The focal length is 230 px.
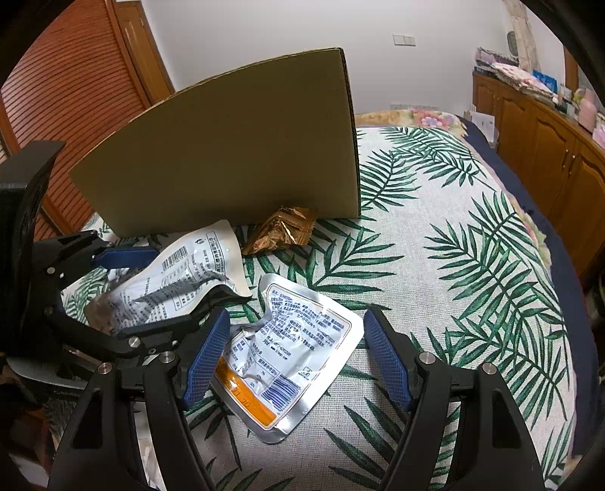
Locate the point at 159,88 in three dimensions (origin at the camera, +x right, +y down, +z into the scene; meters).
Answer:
(-1.147, -1.353, 1.339)

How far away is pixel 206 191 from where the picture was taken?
0.560ft

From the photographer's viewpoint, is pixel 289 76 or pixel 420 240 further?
pixel 420 240

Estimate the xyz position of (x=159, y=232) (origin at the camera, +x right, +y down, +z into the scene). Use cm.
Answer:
(-15.2, -2.0, 22.6)

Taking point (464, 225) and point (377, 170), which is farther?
point (377, 170)

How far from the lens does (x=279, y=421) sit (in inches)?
3.64

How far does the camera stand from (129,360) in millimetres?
88

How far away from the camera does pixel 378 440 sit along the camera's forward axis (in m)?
0.078

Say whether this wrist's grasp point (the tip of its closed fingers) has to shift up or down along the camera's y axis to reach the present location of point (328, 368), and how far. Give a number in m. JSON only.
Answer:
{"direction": "down", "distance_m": 0.025}

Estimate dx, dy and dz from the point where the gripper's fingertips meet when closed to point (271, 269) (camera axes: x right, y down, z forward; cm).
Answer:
(-1.9, -2.3, 3.2)

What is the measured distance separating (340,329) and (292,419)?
0.055 m

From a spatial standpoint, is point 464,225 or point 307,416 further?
point 464,225

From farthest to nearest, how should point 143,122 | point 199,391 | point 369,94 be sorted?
point 369,94
point 143,122
point 199,391

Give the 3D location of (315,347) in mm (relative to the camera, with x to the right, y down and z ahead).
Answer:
(10, 50, 113)

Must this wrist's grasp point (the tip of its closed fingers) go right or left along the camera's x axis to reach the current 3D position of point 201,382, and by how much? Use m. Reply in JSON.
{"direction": "left", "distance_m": 0.037}

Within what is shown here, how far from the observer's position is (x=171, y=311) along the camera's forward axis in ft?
0.465

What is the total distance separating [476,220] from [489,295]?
0.069 m

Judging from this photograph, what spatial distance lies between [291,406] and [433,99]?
7.074 ft

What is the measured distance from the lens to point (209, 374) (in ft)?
0.265

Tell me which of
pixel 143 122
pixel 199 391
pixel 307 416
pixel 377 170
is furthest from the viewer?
pixel 377 170

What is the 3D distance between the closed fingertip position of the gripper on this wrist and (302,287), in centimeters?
1.6

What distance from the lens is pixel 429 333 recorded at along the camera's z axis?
0.107 m

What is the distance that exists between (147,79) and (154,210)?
3.810ft

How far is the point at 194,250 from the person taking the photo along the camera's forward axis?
0.515 feet

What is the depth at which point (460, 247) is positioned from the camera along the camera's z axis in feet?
0.444

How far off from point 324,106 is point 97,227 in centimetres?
43.5

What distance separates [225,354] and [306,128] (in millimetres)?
135
